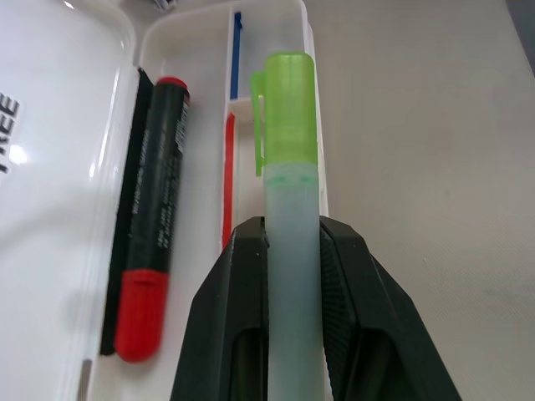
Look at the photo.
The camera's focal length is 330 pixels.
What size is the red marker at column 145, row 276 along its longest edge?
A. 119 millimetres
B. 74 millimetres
A
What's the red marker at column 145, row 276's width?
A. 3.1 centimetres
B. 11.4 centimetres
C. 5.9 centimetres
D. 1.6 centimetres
D
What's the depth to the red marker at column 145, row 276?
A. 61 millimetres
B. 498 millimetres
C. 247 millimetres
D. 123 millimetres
D
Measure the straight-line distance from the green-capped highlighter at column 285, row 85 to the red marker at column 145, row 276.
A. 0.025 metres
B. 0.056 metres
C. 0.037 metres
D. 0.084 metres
D
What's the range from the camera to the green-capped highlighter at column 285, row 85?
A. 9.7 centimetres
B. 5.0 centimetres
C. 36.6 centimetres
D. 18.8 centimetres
A
